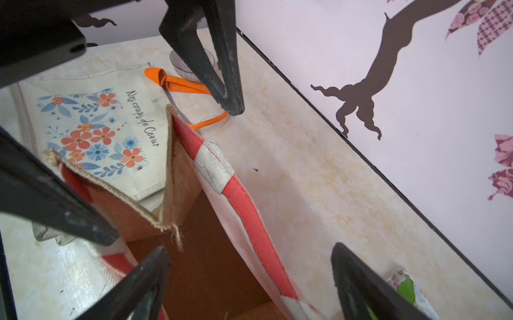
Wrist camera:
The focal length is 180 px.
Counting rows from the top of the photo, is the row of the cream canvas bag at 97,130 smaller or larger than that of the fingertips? smaller
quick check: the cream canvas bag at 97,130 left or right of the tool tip left
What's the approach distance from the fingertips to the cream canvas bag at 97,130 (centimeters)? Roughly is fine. 29
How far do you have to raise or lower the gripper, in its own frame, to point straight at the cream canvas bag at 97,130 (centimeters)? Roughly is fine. down 4
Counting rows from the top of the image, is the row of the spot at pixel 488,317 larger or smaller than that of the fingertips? larger
